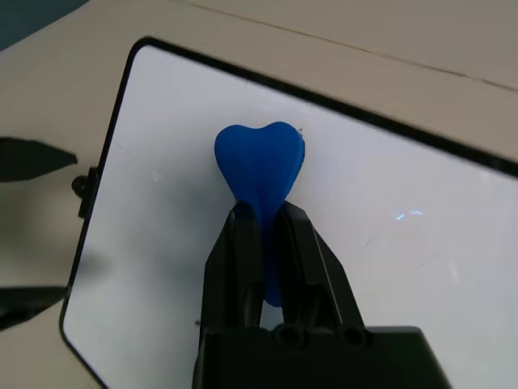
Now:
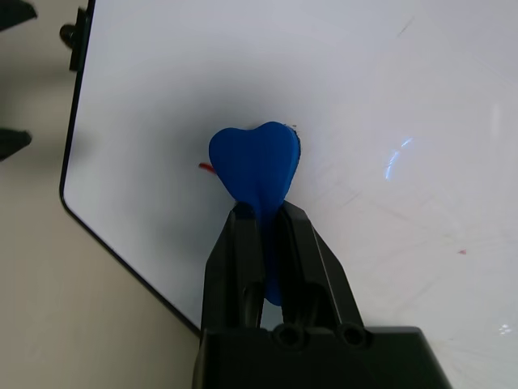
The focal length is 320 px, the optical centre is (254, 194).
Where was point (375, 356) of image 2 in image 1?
on the gripper
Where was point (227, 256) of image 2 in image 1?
on the gripper
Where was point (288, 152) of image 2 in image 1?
moved
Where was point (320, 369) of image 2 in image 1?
on the gripper
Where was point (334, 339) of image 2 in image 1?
on the gripper
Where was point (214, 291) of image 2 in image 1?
on the gripper
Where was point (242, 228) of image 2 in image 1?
on the gripper
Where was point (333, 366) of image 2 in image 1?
on the gripper
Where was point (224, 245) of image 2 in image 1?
on the gripper
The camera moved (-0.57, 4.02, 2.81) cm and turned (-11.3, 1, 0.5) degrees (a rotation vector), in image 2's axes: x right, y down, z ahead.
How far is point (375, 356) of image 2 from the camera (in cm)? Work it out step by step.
Match in image 1: it moves with the camera, so can't triangulate
Depth by eye ~ 6.3 cm
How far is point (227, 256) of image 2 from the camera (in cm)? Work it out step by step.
Match in image 1: it moves with the camera, so can't triangulate
Depth by eye ~ 9.6 cm
